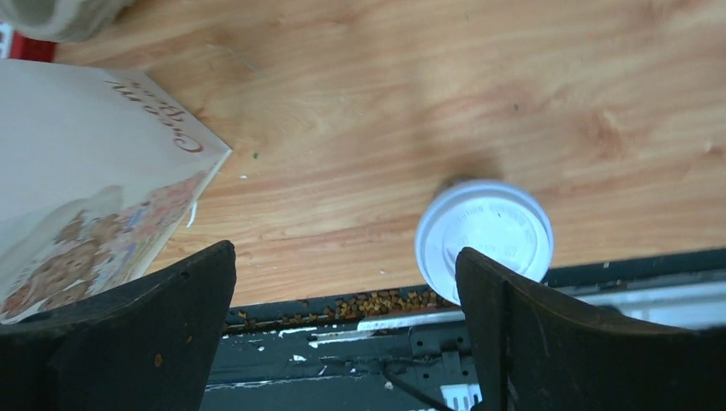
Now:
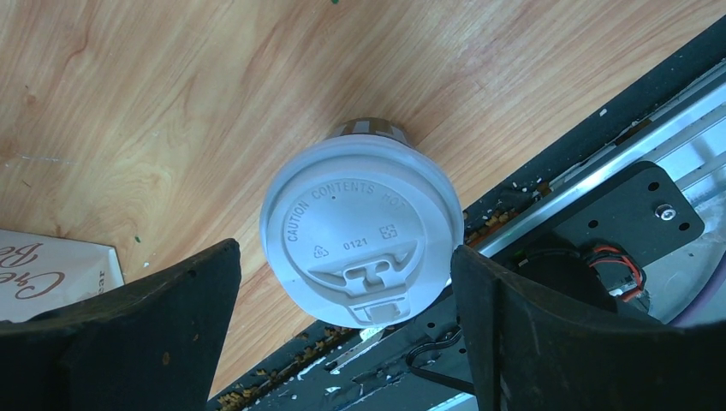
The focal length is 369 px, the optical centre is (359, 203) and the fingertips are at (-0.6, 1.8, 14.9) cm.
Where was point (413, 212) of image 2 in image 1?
[534, 250]
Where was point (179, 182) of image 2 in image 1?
[327, 139]
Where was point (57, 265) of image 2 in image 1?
[198, 138]
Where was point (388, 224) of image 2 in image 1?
[514, 247]
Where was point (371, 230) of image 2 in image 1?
[503, 245]
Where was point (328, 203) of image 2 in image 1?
[494, 216]
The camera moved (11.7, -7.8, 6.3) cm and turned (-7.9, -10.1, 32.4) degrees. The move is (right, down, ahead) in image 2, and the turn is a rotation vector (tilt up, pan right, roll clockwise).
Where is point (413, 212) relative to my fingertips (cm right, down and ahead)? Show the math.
In image 1: (534, 250)
Lens distortion: small
Without the rotation = (534, 250) rotated by (7.9, 10.1, -32.4) degrees = (604, 71)
Disparity in x = 604 - 413 = 191 px
Pixels from centre = 604 - 359 = 245 px
Depth = (focal length * move right - pixels from centre * move ahead) / disparity = (369 * 11.7 - 245 * 6.3) / 191 = (4317.3 - 1543.5) / 191 = 2773.8 / 191 = 14.5 cm
Right of the camera = (x - centre x) * depth / focal length = (413 - 359) * 14.5 / 369 = 2.1 cm
Down from the camera = (y - centre y) * depth / focal length = (212 - 203) * 14.5 / 369 = 0.4 cm
Offset = (right, down, depth) - fingertips = (2.1, 0.4, 14.5) - (-0.6, 1.8, 14.9) = (2.7, -1.4, -0.4) cm
If I closed now, would that point be between the fingertips? maybe
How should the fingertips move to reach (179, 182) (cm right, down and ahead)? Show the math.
In image 1: (327, 139)
Lens distortion: small
Without the rotation = (327, 139) rotated by (7.9, 10.1, -32.4) degrees = (345, 98)
Disparity in x = 345 - 179 = 166 px
Pixels from centre = 345 - 359 = -14 px
Depth = (focal length * move right - pixels from centre * move ahead) / disparity = (369 * 11.7 - (-14) * 6.3) / 166 = (4317.3 - (-88.2)) / 166 = 4405.5 / 166 = 26.5 cm
Right of the camera = (x - centre x) * depth / focal length = (179 - 359) * 26.5 / 369 = -12.9 cm
Down from the camera = (y - centre y) * depth / focal length = (182 - 203) * 26.5 / 369 = -1.5 cm
Offset = (right, down, depth) - fingertips = (-12.9, -1.5, 26.5) - (-0.6, 1.8, 14.9) = (-12.3, -3.3, 11.6) cm
If I closed now, would that point be between the fingertips? no
